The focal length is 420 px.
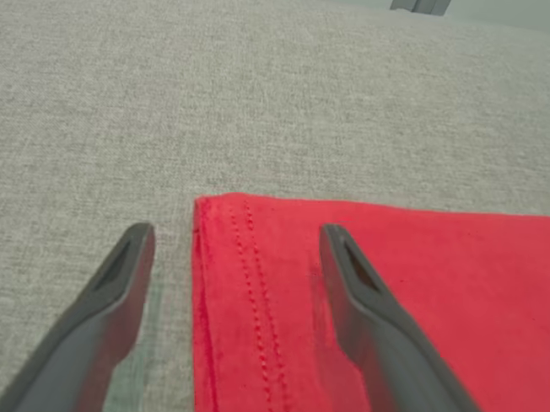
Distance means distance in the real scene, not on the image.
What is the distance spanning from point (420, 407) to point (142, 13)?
21.7 centimetres

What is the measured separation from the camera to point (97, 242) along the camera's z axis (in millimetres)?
119

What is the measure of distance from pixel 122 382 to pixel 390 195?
105mm

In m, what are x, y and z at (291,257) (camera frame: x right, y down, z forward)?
(0.005, 0.015, 0.123)

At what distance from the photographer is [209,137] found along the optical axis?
15.5 cm

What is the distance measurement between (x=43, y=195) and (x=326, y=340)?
9.8cm

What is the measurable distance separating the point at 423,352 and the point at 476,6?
60.6cm

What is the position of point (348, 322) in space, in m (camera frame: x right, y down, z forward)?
(0.015, 0.024, 0.085)

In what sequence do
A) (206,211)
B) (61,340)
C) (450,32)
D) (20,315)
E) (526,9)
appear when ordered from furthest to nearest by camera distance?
(526,9)
(450,32)
(206,211)
(20,315)
(61,340)

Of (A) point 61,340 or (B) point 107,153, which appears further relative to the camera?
(B) point 107,153

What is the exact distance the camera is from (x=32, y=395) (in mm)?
58

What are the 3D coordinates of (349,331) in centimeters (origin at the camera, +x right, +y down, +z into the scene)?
(1.5, 2.5, 8.5)

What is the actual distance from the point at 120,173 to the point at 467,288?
0.381 ft

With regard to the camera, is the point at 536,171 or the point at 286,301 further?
the point at 536,171

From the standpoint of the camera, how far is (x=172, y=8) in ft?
0.722

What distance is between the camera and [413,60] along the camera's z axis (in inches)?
8.60

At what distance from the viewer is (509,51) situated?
0.245 m

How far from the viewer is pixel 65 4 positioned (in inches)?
8.19

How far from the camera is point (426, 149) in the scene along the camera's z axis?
17.0 centimetres

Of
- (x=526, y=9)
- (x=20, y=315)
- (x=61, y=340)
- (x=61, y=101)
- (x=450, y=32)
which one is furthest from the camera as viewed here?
(x=526, y=9)

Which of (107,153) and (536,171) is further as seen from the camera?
(536,171)

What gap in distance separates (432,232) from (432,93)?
0.281ft

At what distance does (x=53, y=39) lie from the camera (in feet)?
0.600
